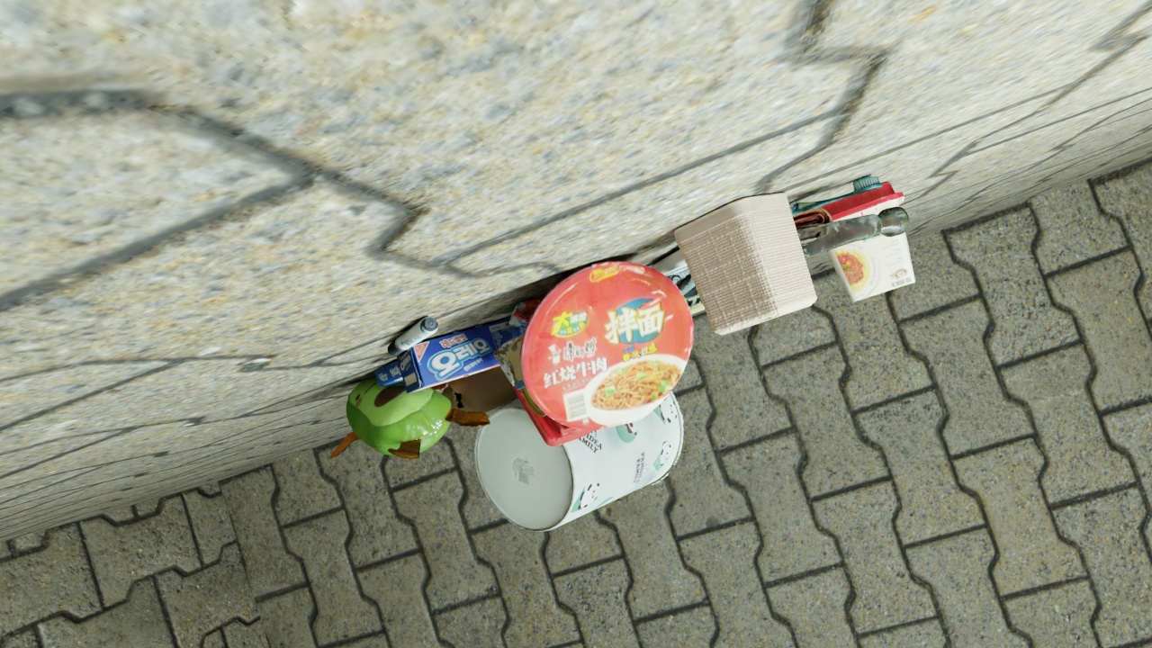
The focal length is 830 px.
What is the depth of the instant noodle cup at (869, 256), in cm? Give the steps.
Edges: (861, 192), (875, 295)
True size across the view ≈ 12.9 cm
Size in pixels = √((875 − 861)² + (295 − 192)²) = 104 px
Distance = focal length × true size ÷ size in pixels = 830 × 12.9 ÷ 104 = 103.0 cm
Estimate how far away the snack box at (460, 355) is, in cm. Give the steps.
Edges: (399, 370), (523, 331)
True size across the view ≈ 16.3 cm
Size in pixels = √((523 − 399)² + (370 − 331)²) = 130 px
Distance = focal length × true size ÷ size in pixels = 830 × 16.3 ÷ 130 = 104.1 cm
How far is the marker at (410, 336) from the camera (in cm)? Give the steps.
Edges: (387, 350), (437, 321)
True size across the view ≈ 6.0 cm
Size in pixels = √((437 − 387)² + (350 − 321)²) = 58 px
Distance = focal length × true size ÷ size in pixels = 830 × 6.0 ÷ 58 = 85.9 cm
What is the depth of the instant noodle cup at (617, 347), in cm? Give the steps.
Edges: (521, 347), (692, 347)
True size across the view ≈ 18.4 cm
Size in pixels = 692 − 521 = 171 px
Distance = focal length × true size ÷ size in pixels = 830 × 18.4 ÷ 171 = 89.3 cm
